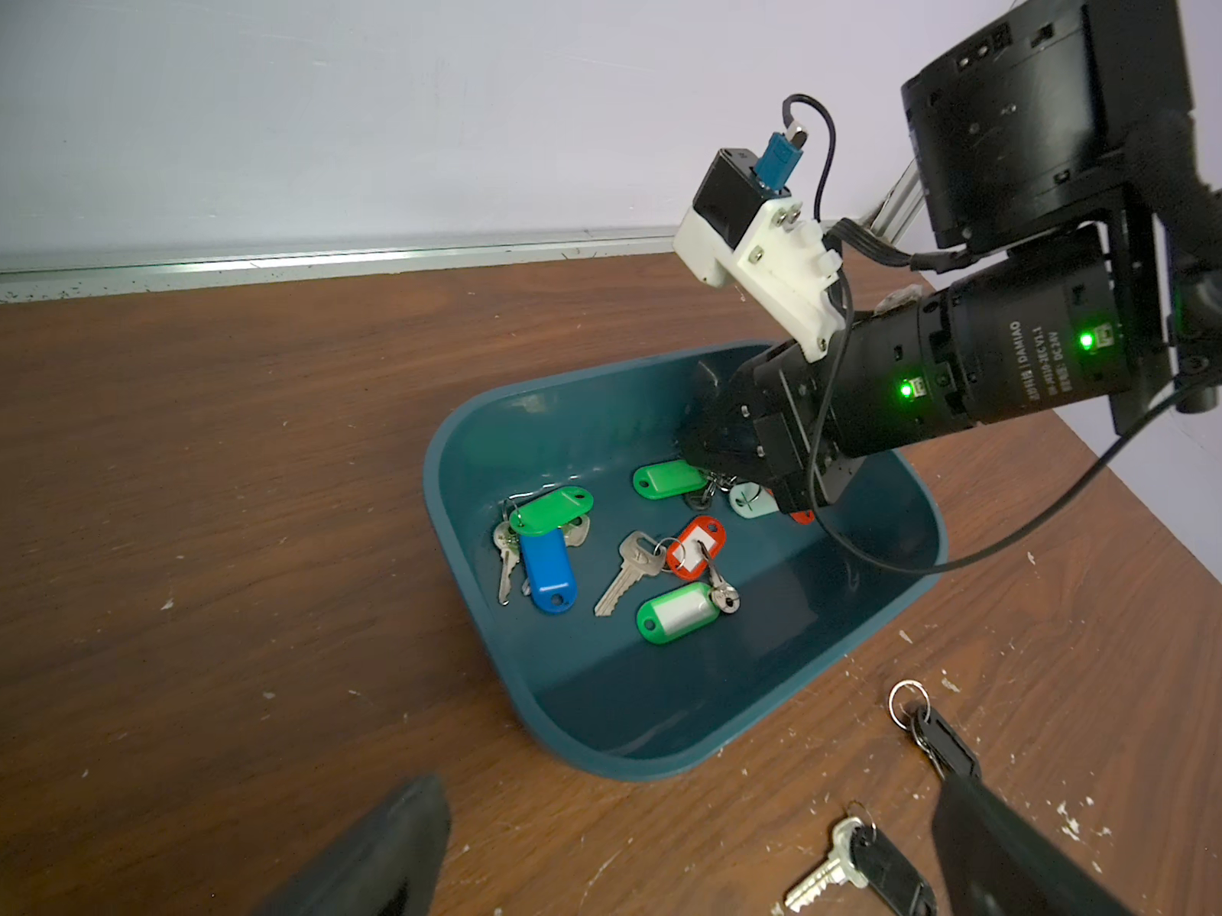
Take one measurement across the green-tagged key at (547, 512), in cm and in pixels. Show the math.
Actual size ~ 4.7 cm
Endpoints: (513, 530), (588, 492)
Apparent size = sqrt((588 - 513)**2 + (530 - 492)**2) = 84 px
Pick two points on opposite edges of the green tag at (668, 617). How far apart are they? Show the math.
Actual size ~ 4.1 cm
Endpoints: (639, 629), (710, 600)
Apparent size = sqrt((710 - 639)**2 + (629 - 600)**2) = 77 px
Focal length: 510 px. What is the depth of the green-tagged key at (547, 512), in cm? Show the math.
Depth = focal length * actual size / apparent size = 510 * 4.7 / 84 = 28.5 cm
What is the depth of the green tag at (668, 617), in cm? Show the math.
Depth = focal length * actual size / apparent size = 510 * 4.1 / 77 = 27.2 cm
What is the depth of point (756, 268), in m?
0.228
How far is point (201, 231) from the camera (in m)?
0.303
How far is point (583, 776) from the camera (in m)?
0.221
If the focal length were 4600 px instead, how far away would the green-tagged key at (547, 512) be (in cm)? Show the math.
Depth = focal length * actual size / apparent size = 4600 * 4.7 / 84 = 257.4 cm
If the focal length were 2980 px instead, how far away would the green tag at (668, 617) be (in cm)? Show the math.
Depth = focal length * actual size / apparent size = 2980 * 4.1 / 77 = 158.7 cm
